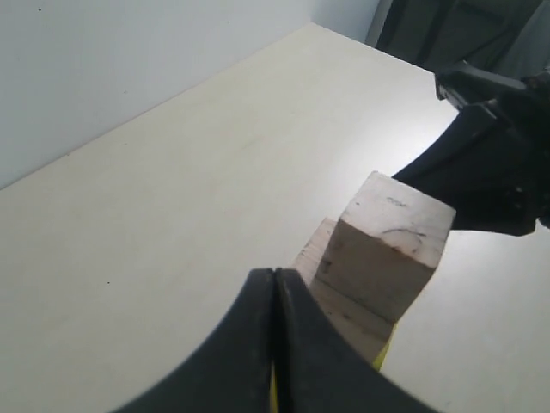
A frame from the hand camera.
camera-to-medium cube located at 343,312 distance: 185 millimeters
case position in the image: no case in this image
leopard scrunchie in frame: no
